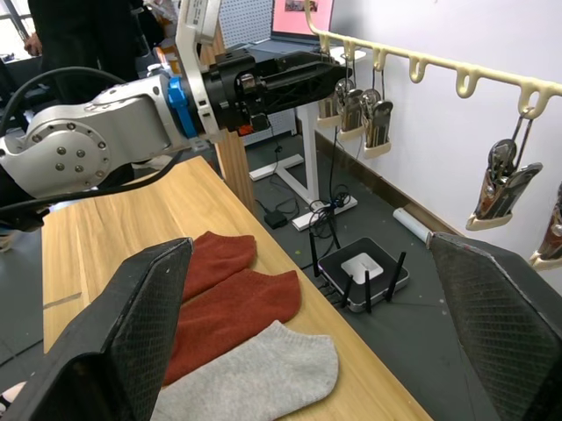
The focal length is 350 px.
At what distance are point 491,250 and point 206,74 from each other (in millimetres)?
234

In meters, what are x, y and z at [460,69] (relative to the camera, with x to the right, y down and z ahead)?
(0.123, -0.095, 0.230)

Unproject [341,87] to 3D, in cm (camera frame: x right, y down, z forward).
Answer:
(5.0, -9.9, 27.8)

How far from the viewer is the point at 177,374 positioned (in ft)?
1.122

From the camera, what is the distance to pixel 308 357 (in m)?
0.336

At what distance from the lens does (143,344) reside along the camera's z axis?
0.225 feet

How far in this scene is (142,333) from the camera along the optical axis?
0.068 metres

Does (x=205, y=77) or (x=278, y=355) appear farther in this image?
(x=278, y=355)

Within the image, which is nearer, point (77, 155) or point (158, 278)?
point (158, 278)

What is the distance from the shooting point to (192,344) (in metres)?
0.363

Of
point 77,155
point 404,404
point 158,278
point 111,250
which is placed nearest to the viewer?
point 158,278

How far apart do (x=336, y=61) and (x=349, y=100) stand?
33 millimetres

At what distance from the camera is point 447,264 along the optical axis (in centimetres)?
9.6

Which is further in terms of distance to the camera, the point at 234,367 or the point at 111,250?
the point at 111,250

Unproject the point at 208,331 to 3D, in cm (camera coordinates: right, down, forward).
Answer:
(-7.8, 13.3, 37.2)

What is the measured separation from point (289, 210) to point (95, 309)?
139.3cm

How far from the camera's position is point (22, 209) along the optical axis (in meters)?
0.247

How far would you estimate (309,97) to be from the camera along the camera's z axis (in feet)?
0.908

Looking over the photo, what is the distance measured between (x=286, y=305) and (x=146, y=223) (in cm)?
29.1

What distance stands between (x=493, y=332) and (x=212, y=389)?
11.97 inches

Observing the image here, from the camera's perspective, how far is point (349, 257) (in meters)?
1.168

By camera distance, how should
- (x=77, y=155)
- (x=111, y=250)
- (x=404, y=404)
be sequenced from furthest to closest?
(x=111, y=250), (x=404, y=404), (x=77, y=155)

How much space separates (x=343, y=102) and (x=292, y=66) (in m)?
0.052
